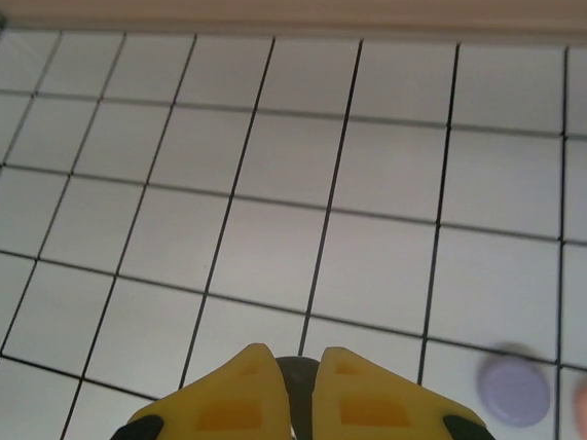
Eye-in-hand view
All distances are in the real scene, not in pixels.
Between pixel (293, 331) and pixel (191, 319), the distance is 3.8 in.
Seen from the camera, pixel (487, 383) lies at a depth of 11.9 in.
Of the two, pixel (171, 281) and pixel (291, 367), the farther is pixel (171, 281).
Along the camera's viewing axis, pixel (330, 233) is 14.9 in out.
